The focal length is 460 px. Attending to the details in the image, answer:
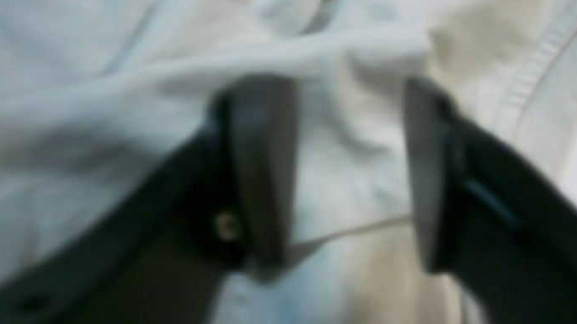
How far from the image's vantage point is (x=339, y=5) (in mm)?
181

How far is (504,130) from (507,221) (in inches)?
4.21

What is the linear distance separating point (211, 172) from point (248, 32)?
0.350 ft

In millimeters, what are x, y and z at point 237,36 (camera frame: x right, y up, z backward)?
(-19, 49, -183)

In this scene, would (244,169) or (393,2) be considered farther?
(393,2)

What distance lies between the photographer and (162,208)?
0.261 feet

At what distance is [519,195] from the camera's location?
0.072 metres

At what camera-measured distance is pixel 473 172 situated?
0.264 feet

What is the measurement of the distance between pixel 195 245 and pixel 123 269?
21 millimetres

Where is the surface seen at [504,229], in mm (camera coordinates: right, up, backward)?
(35, -11, -72)

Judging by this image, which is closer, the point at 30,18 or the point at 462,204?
the point at 462,204

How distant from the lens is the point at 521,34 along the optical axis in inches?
6.70

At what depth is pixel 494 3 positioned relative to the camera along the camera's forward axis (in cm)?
16.7

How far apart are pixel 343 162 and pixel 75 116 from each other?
9.5cm

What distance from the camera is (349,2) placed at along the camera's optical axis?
178mm

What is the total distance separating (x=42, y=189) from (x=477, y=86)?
164mm

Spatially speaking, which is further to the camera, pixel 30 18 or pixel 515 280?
pixel 30 18

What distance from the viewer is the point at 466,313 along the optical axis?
0.157 m

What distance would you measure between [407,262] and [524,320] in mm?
93

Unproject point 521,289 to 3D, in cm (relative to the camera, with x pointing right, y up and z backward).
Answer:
(3.7, -2.0, -6.9)

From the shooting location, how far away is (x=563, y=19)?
6.65 inches
